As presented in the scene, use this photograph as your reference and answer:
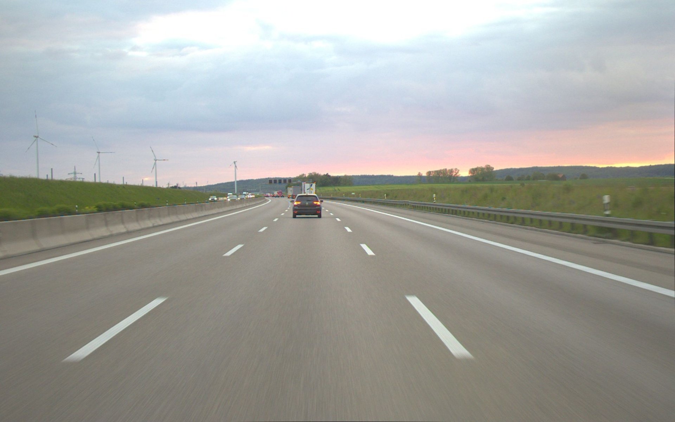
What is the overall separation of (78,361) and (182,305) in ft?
16.4

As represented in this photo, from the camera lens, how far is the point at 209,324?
1343 centimetres

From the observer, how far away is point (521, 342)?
38.9 feet

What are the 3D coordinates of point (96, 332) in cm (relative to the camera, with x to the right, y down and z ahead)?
(-252, 131, 1270)

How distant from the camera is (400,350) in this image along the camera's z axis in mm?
11228

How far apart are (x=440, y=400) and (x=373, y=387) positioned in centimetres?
78

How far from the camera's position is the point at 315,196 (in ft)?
229

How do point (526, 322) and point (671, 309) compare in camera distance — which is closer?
point (526, 322)

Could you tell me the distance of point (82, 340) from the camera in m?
12.1

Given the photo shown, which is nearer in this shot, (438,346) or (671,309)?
(438,346)

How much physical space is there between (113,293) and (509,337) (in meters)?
7.23

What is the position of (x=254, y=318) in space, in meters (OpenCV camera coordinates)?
(-0.95, 1.29, 13.98)

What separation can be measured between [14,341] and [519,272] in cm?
1186

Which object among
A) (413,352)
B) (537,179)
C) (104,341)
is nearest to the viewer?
(413,352)

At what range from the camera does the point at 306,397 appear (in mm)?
8677

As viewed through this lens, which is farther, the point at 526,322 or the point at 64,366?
the point at 526,322

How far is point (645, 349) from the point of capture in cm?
1139

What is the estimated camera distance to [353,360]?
10594mm

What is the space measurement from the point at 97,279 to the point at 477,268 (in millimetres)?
7231

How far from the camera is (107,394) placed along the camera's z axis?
8.94 meters

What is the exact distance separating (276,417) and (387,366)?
2388mm

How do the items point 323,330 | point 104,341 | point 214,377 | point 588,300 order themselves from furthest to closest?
point 588,300
point 323,330
point 104,341
point 214,377

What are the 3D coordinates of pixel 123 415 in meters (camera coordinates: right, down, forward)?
(-1.43, 1.39, 8.11)
